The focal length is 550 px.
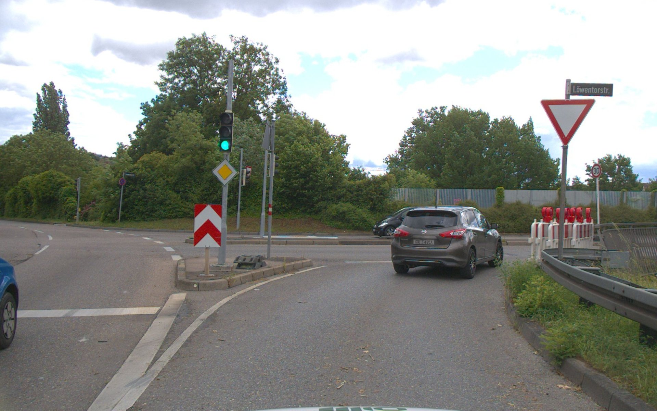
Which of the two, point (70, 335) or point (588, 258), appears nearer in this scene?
point (70, 335)

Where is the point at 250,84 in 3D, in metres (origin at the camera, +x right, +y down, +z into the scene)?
(-6.28, -8.49, 41.73)

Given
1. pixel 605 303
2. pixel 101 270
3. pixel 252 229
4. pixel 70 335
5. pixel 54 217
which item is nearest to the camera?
pixel 605 303

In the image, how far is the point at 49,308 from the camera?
7.95 m

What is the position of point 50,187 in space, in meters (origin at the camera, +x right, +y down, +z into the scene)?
(-23.72, -1.15, 46.20)

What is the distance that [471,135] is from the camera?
5387 cm

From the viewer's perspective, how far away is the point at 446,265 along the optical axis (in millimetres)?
11225

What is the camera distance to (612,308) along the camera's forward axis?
19.0 feet

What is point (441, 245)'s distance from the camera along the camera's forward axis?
11.4 metres

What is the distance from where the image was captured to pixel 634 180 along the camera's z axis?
7334 centimetres

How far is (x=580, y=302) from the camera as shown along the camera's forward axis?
667cm

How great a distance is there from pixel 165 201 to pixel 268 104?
42.2 ft

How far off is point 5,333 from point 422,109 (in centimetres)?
7091

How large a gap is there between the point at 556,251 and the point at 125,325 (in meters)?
7.28

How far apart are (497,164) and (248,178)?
100 feet

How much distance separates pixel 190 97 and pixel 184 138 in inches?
402

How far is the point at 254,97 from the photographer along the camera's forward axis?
40669mm

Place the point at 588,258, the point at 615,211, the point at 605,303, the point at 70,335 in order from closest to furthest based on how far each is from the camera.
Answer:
the point at 605,303 < the point at 70,335 < the point at 588,258 < the point at 615,211

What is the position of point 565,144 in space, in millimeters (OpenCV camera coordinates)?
(3867, -916, 9243)

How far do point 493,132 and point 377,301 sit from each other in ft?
166

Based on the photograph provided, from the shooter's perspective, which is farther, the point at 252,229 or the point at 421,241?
the point at 252,229

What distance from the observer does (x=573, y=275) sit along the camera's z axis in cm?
726

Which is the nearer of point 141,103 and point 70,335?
point 70,335
